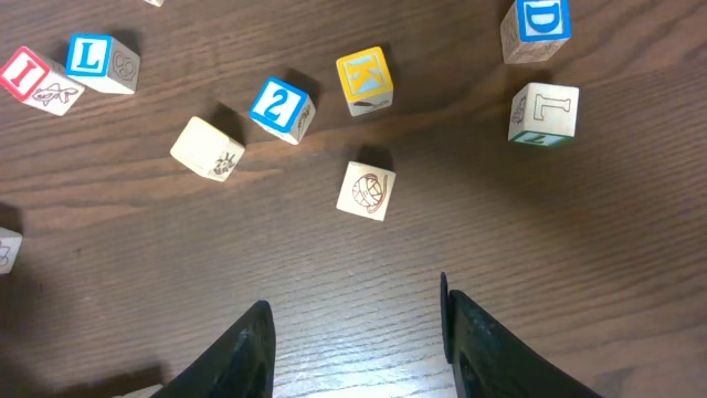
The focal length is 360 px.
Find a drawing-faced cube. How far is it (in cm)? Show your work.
Position in the image: (102, 62)
Endpoints: (98, 91), (108, 36)
Apparent size = √((108 - 98)² + (91 - 36)²) = 56 px
Actual size ≈ 4.1 cm
Depth = focal length · actual size / apparent size = 360 · 4.1 / 56 = 26.4 cm
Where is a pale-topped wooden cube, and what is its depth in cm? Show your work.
Position in the image: (204, 149)
Endpoints: (181, 135), (233, 168)
Apparent size = √((233 - 181)² + (168 - 135)²) = 62 px
Actual size ≈ 3.9 cm
Depth = focal length · actual size / apparent size = 360 · 3.9 / 62 = 22.6 cm
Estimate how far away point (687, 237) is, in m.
0.232
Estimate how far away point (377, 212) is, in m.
0.218
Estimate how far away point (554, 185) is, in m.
0.241
